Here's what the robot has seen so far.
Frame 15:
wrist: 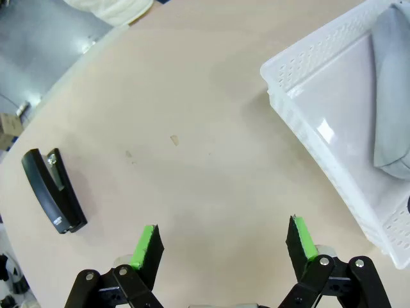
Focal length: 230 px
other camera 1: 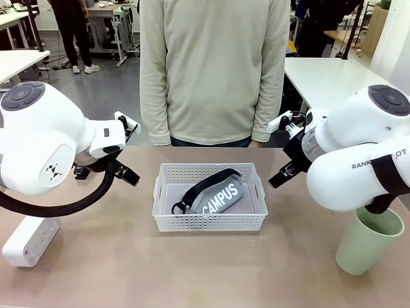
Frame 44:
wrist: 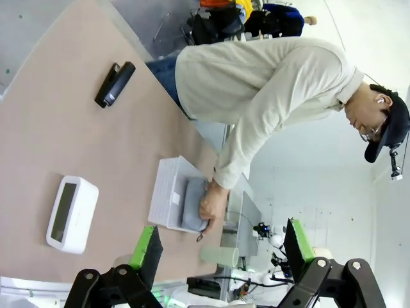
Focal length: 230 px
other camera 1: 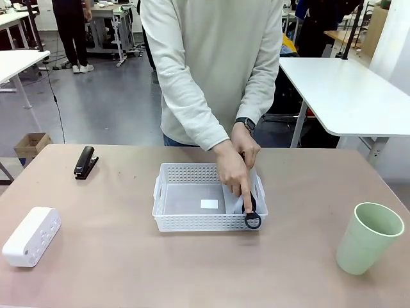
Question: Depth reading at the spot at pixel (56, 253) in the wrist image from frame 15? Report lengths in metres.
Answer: 0.277 metres

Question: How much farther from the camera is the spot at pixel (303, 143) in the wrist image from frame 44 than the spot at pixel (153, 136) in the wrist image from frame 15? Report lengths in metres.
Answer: 2.863 metres

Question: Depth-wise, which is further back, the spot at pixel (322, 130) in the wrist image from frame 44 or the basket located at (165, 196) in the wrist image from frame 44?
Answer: the spot at pixel (322, 130) in the wrist image from frame 44

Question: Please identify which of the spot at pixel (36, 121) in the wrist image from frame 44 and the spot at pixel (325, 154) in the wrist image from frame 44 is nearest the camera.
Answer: the spot at pixel (36, 121) in the wrist image from frame 44

